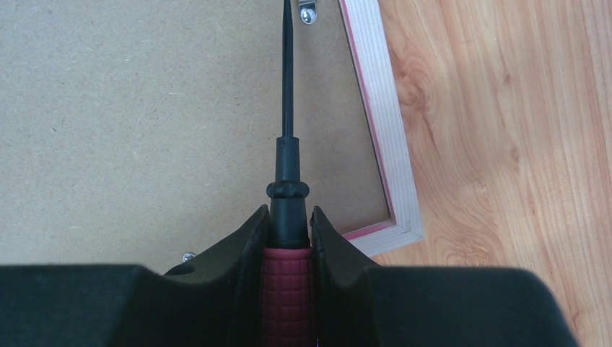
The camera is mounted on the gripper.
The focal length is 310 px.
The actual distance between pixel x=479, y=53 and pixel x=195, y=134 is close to 6.0in.
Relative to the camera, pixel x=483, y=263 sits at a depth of 7.9in.
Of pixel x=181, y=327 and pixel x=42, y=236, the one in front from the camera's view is pixel x=181, y=327.
